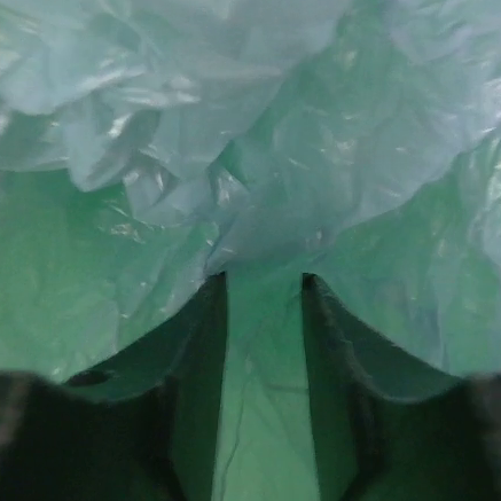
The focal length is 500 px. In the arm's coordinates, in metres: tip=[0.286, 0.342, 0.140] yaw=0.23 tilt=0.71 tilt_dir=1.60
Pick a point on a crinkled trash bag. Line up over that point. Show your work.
Crinkled trash bag: at (441, 127)
Where the gripper would land: (262, 282)
Error right in the picture ≈ 0.059 m
Error up in the picture ≈ 0.046 m
Picture right, in the arm's axes = (cos(yaw), sin(yaw)) = (cos(0.23), sin(0.23)) = (0.974, 0.228)
Picture up, in the arm's axes = (-sin(yaw), cos(yaw)) = (-0.228, 0.974)
Move = error right * picture right + error up * picture up = 0.059 * (0.974, 0.228) + 0.046 * (-0.228, 0.974) = (0.047, 0.058) m
New position = tip + move = (0.286, 0.342) + (0.047, 0.058) = (0.333, 0.400) m
Distance to move = sqrt(0.047^2 + 0.058^2) = 0.075 m
Already lined up (within 0.02 m)? 0.075 >= 0.02, so no
